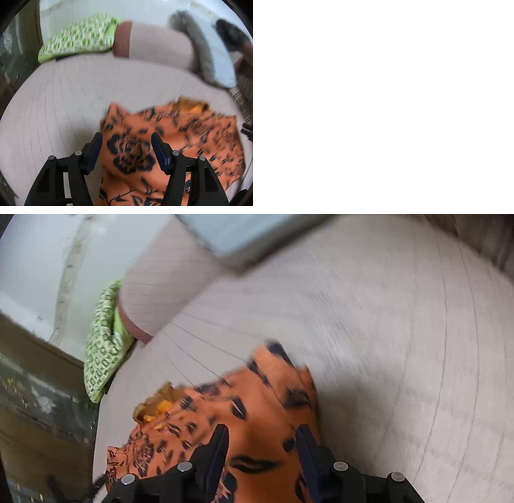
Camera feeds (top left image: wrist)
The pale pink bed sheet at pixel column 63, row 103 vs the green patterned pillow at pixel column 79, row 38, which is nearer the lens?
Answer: the pale pink bed sheet
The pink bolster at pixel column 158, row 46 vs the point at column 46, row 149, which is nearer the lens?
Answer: the point at column 46, row 149
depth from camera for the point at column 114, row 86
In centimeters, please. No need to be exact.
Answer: 28 centimeters
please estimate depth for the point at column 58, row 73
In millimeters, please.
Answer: 320 millimeters
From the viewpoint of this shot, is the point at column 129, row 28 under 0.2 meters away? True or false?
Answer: false
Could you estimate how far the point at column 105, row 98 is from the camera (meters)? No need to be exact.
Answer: 0.24 meters
